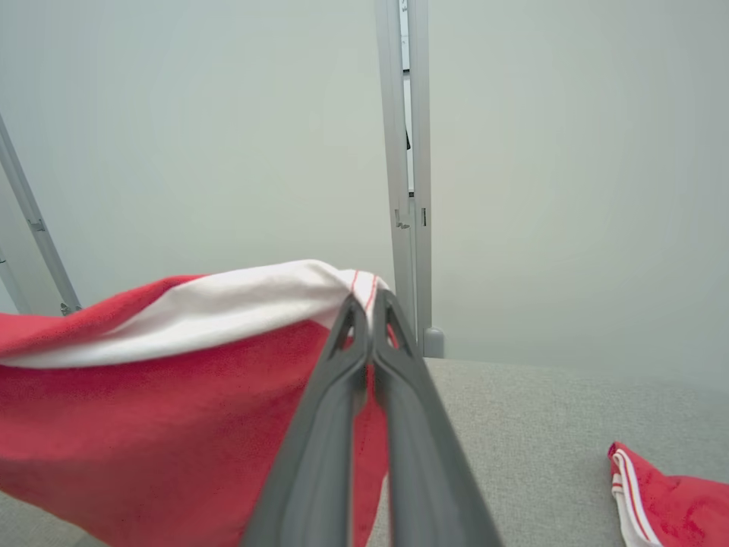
What's the as-the-crow-flies distance from the spot at 713,412 to the cloth at pixel 123,388? Report lengths in centimetres. Return JSON.
Answer:
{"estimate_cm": 55.1}
Which is closer to where the photo was taken from, the spot at 713,412 or the cloth at pixel 123,388? Return JSON.
Answer:
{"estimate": "cloth at pixel 123,388"}
How far from the spot at 152,33 is the spot at 496,109? Report lengths in centimetres. Return JSON.
Answer:
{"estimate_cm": 65.2}
How far off is the spot at 487,41 from whoever took this picture? Report lengths in centimetres. Return JSON.
Answer:
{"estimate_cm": 57.2}
What's the distance from my viewpoint to the spot at 496,109? Report lengths in centimetres. Return JSON.
Answer:
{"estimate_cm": 60.7}
How far does the spot at 156,167 lie from the point of view of this shot? Report lengths in centimetres. Return JSON.
Answer:
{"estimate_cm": 81.6}
Is the spot at 599,303 or is the spot at 209,248 the farther one from the camera? Return JSON.
Answer:
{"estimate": "spot at 209,248"}
